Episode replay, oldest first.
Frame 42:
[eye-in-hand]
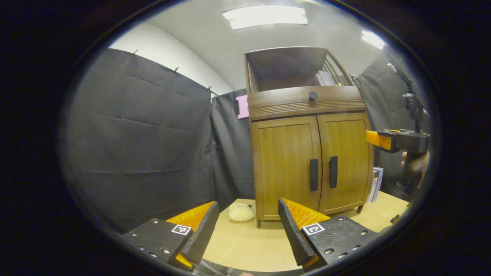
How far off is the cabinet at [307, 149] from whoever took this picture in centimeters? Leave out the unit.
45.9

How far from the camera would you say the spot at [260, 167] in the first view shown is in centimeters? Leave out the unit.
51.1

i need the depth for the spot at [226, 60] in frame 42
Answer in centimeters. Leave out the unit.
237.6

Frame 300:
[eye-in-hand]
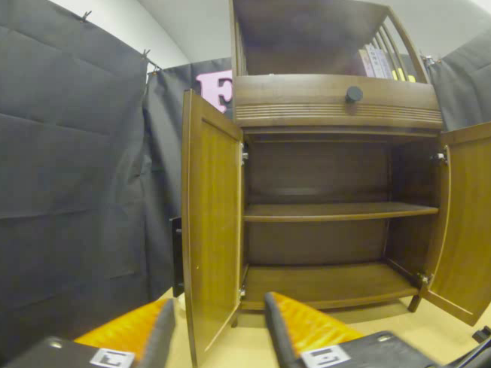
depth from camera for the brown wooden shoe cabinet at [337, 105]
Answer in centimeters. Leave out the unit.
51.2

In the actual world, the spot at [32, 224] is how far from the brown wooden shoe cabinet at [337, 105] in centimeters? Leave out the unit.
112.0

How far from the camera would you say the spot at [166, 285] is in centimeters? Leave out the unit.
123.5

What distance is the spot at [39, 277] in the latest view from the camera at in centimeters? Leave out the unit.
63.7

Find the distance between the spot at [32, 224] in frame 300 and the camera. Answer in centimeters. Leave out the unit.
65.5

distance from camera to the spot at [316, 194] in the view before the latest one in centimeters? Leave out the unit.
41.6

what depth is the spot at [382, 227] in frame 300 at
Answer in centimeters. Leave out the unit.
81.8

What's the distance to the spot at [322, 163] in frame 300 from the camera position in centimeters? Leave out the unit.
84.3

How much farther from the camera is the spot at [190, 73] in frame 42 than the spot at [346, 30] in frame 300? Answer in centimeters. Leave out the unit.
104.1

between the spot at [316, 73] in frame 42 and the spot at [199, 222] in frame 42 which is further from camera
spot at [316, 73] in frame 42

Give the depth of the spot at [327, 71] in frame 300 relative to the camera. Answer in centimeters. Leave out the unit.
87.3

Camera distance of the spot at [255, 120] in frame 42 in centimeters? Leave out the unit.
54.7

